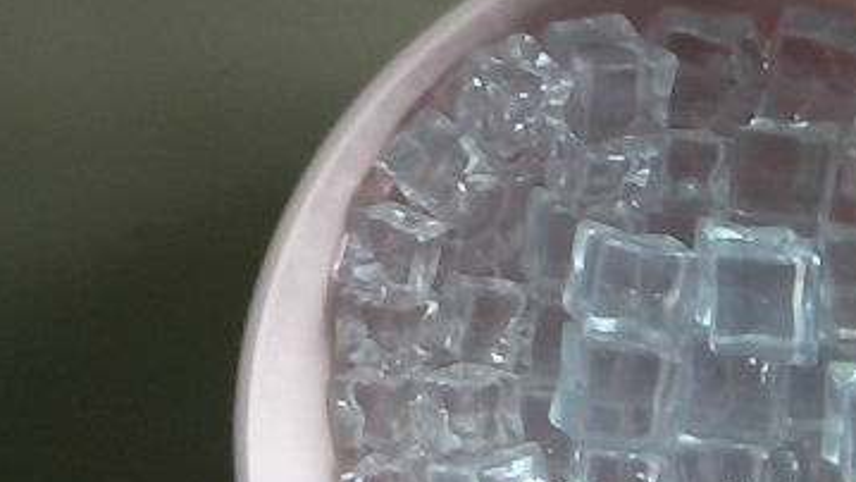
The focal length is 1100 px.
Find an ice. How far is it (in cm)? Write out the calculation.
Pixel: (757, 270)
Opposite edges: (757, 227), (757, 354)
Apparent size = 354 − 227 = 127 px
Actual size ≈ 2.8 cm
Distance = focal length × actual size / apparent size = 1100 × 2.8 / 127 = 24.3 cm
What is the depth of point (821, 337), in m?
0.244
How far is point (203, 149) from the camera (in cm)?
30.6
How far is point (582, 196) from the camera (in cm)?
25.2
